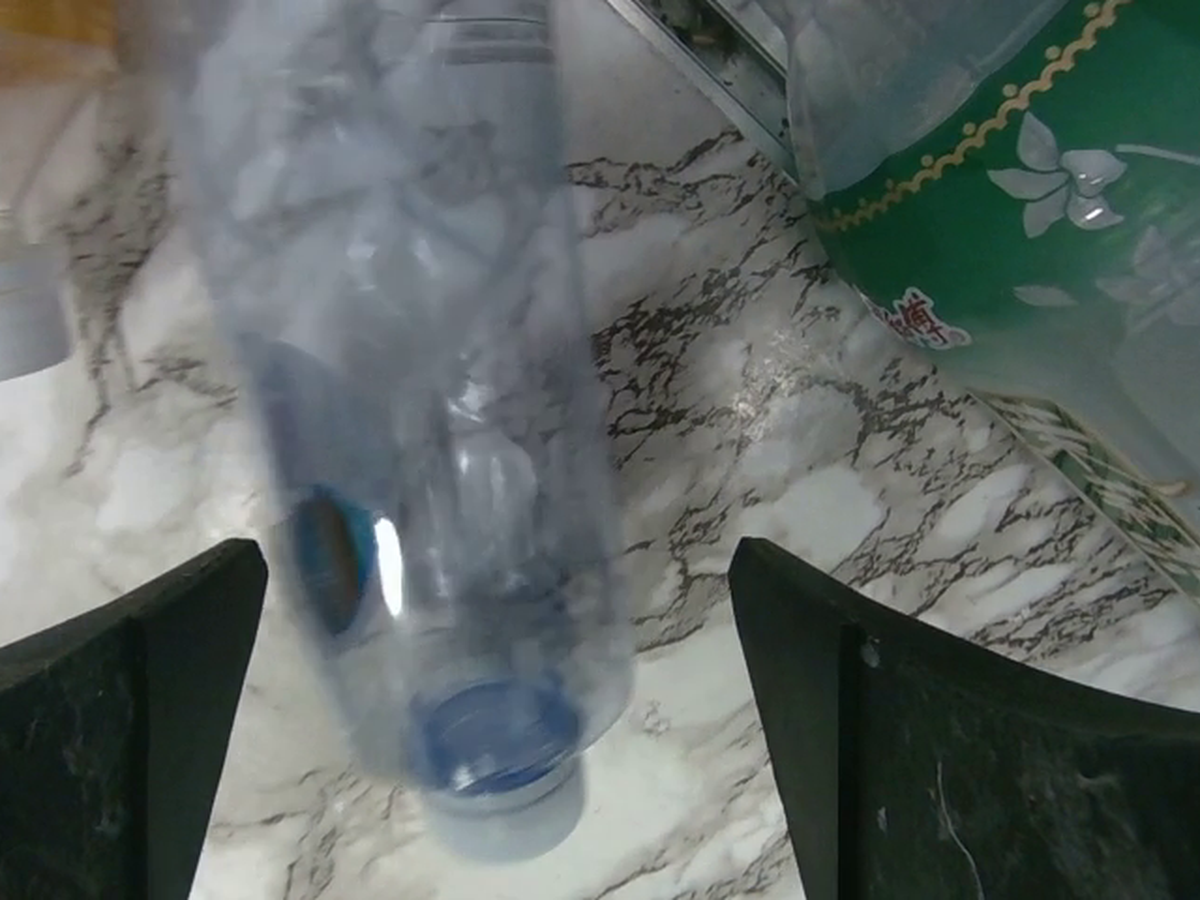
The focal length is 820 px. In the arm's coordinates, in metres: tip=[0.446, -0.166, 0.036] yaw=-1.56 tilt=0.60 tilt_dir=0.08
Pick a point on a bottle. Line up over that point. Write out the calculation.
Bottle: at (366, 111)
Where the gripper would land: (496, 533)
Error right in the image ≈ -0.022 m
Error up in the image ≈ 0.077 m
Image right, in the arm's axes = (cos(yaw), sin(yaw)) = (cos(-1.56), sin(-1.56)) = (0.011, -1.000)
Image up, in the arm's axes = (-sin(yaw), cos(yaw)) = (1.000, 0.011)
Move = error right × image right + error up × image up = -0.022 × (0.011, -1.000) + 0.077 × (1.000, 0.011) = (0.077, 0.023) m
Target = tip + move = (0.446, -0.166) + (0.077, 0.023) = (0.523, -0.143) m
Distance to move = √(0.077² + 0.023²) = 0.080 m
Already lined up (within 0.02 m)? 0.080 ≥ 0.02, so no
